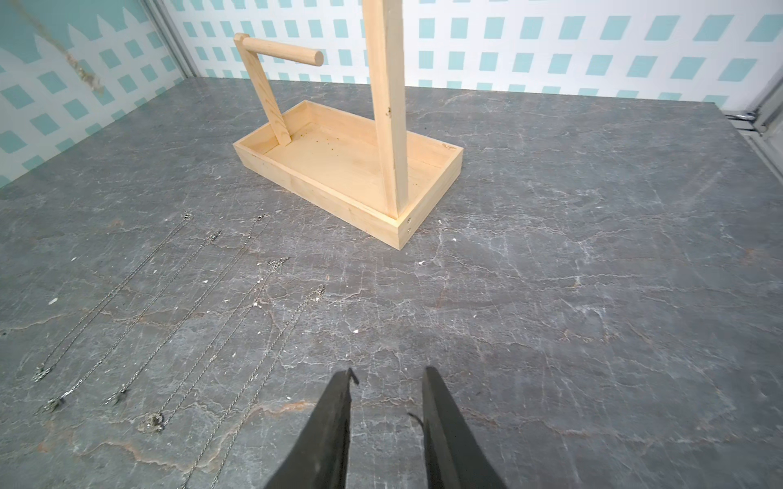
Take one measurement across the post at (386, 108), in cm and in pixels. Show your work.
Real size ~ 2.5 cm
Endpoints: (373, 109), (405, 108)
Apparent size = sqrt((405 - 373)**2 + (109 - 108)**2) = 32 px
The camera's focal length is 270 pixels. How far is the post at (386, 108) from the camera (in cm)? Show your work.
Distance = focal length * real size / apparent size = 270 * 2.5 / 32 = 21.1 cm
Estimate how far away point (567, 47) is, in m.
0.48
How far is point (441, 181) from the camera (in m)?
0.33
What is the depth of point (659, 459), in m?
0.18
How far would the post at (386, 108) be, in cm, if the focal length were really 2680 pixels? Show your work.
Distance = focal length * real size / apparent size = 2680 * 2.5 / 32 = 209.4 cm
